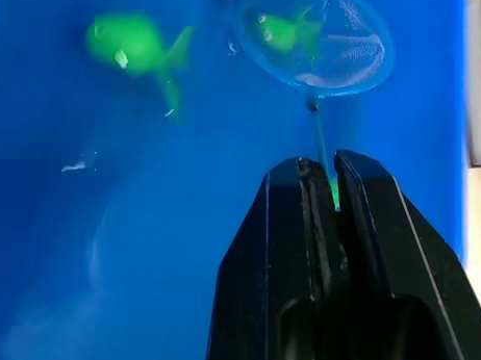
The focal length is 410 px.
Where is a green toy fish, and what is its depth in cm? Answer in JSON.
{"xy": [124, 41], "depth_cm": 14.2}
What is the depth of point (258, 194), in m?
0.072
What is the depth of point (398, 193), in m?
0.072
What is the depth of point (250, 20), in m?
0.171
